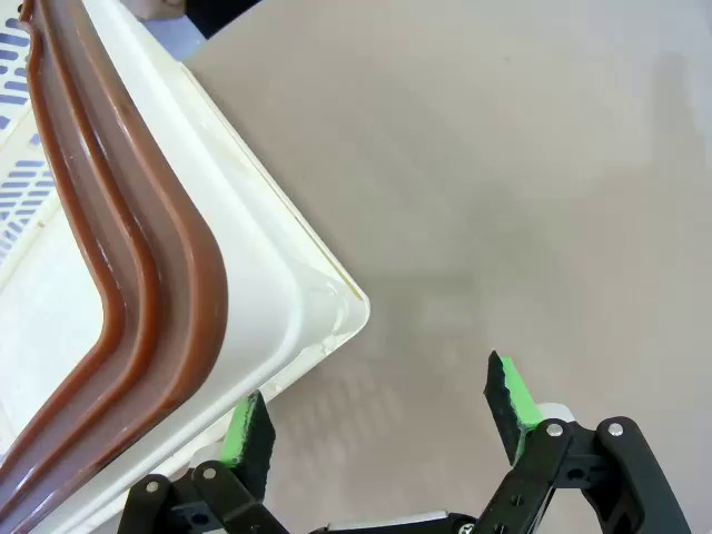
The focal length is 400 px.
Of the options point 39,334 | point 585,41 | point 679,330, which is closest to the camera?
point 679,330

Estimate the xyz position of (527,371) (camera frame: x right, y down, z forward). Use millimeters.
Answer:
(105, 60, 229)

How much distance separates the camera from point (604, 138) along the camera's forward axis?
23.5 cm

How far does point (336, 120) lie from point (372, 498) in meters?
0.253

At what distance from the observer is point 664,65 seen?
0.231 metres

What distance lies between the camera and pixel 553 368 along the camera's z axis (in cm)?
22.7

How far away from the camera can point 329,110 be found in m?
0.263

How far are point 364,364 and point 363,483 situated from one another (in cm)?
7.9

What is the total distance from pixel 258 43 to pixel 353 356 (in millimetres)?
248

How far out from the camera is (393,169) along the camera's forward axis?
253 mm

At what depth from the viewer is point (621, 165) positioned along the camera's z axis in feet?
0.760

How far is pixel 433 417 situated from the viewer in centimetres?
23.4

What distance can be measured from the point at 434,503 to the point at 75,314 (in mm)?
309

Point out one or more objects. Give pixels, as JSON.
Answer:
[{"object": "cream-white plastic lattice shopping basket", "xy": [283, 279]}, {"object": "dark brown plastic handle", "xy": [145, 256]}]

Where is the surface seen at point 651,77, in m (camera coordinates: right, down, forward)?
(0.234, -0.156, 0.232)

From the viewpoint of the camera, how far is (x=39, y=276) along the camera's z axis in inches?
11.28

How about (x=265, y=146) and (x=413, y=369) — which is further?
(x=265, y=146)

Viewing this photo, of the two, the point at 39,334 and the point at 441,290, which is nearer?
the point at 441,290
